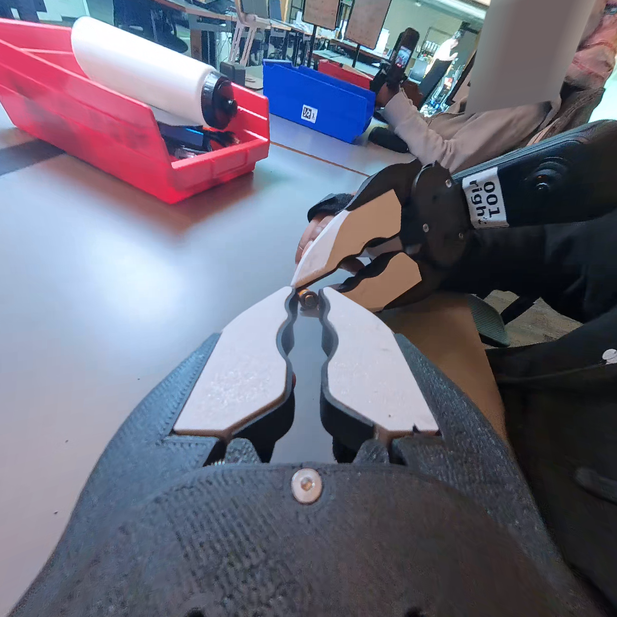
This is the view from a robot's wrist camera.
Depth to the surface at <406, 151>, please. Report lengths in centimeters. 81.2 centimeters
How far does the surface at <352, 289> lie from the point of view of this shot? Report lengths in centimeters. 15.7 centimeters
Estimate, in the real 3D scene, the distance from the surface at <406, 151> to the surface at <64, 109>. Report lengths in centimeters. 82.6 centimeters
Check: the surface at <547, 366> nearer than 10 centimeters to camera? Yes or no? No
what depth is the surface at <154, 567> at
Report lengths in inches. 1.6 inches
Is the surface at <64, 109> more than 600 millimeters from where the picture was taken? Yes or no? No
